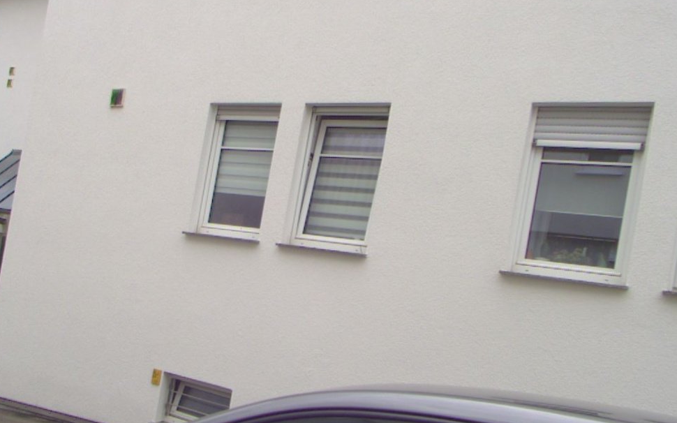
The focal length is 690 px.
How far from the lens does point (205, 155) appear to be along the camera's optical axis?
695 cm

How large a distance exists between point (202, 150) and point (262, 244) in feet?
4.03

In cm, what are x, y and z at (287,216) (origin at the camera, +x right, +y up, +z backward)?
(-48, -5, -638)

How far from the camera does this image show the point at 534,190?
5606 millimetres

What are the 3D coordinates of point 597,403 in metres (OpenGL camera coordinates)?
(1.83, -1.32, -4.95)

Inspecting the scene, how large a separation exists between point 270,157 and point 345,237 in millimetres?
1109

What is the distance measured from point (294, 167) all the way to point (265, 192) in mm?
506

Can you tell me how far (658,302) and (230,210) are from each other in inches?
168

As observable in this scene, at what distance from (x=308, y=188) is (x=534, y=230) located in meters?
2.12

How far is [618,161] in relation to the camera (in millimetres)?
5567

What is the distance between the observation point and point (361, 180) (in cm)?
646

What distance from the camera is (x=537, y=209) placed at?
5.57 meters

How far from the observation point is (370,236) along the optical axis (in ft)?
20.2

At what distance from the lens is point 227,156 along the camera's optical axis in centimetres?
703

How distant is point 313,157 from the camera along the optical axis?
21.4 feet

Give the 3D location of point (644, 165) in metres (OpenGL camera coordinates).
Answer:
(2.20, 0.30, -5.33)

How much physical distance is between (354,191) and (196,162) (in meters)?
1.67

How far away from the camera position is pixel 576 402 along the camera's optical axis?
503 centimetres
